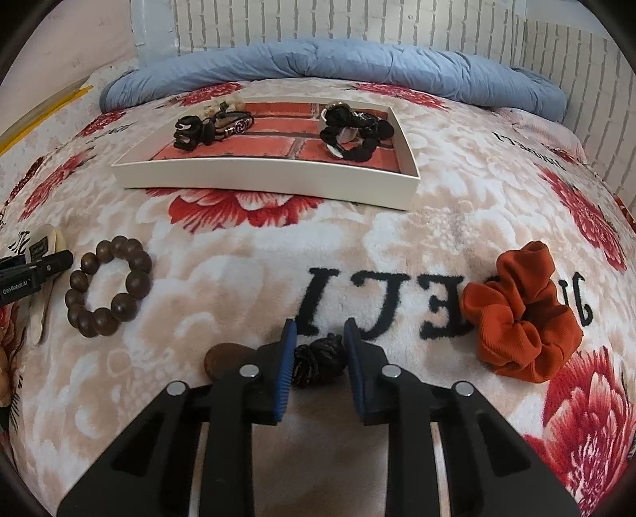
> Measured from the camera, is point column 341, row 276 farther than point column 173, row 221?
no
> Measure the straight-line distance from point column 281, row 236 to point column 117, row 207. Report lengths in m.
0.204 metres
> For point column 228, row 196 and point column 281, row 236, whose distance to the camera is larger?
point column 228, row 196
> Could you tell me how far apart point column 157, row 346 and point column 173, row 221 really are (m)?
0.114 metres
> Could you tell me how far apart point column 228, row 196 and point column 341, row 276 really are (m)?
0.128 metres
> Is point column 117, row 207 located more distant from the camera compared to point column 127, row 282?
yes
